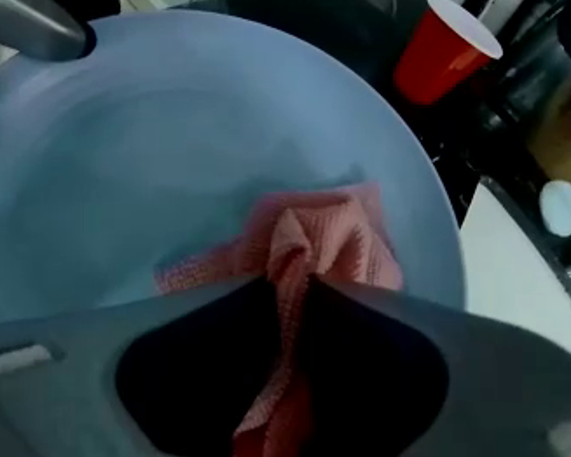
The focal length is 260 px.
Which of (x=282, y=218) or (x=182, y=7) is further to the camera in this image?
(x=182, y=7)

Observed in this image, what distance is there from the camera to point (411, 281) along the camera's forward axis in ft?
0.413

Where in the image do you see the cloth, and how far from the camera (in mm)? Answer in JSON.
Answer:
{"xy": [315, 238], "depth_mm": 121}

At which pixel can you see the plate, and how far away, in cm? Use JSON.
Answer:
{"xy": [124, 159], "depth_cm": 12.1}

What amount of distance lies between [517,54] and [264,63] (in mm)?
1367

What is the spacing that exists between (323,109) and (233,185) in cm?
7.1

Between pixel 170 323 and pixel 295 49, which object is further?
pixel 295 49

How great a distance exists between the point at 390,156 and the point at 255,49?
0.338 ft

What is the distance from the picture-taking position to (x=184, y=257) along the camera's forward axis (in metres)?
0.126

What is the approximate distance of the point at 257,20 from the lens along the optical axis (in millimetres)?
179

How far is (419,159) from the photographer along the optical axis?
0.128m

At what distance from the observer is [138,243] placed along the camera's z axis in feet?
0.384

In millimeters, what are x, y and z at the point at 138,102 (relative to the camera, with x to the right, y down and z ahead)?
(-85, -67, 126)

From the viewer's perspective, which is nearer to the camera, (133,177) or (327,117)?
(133,177)

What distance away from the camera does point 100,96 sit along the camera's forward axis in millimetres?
117

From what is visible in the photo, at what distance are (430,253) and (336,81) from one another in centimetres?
10.8

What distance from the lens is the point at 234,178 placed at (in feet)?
0.451

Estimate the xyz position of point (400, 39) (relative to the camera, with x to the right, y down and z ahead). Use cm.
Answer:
(13.4, -20.7, 23.1)

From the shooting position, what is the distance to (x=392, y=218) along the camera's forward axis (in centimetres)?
13.6
